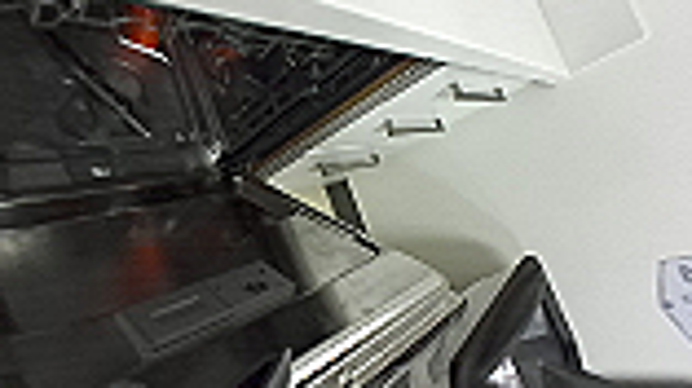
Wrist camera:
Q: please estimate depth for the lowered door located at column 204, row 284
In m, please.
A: 0.526 meters
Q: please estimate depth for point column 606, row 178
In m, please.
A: 0.956 meters
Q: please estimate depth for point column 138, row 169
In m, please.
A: 0.925 meters
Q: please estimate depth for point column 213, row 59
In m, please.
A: 1.027 meters
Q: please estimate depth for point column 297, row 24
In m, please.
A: 0.342 meters
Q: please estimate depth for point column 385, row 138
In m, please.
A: 1.054 meters
